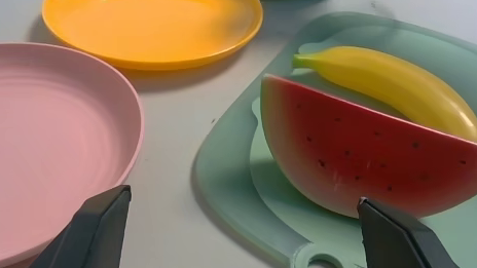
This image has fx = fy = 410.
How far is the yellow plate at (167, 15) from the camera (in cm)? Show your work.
True size ≈ 19.5 cm
Edges: (42, 15), (262, 15)
Size in the image = 262 - 42 = 220 px
Distance from the camera = focal length · true size / size in the image = 410 · 19.5 / 220 = 36.3 cm
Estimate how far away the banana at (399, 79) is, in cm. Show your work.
True size ≈ 3.6 cm
Edges: (388, 104), (407, 62)
Size in the image = √((407 - 388)² + (104 - 62)²) = 46 px
Distance from the camera = focal length · true size / size in the image = 410 · 3.6 / 46 = 32.1 cm
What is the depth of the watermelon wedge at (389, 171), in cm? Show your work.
True size ≈ 10.8 cm
Edges: (263, 130), (468, 197)
Size in the image = √((468 - 263)² + (197 - 130)²) = 216 px
Distance from the camera = focal length · true size / size in the image = 410 · 10.8 / 216 = 20.5 cm
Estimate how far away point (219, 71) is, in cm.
33.8
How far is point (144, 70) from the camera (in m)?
0.330
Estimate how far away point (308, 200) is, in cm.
23.6
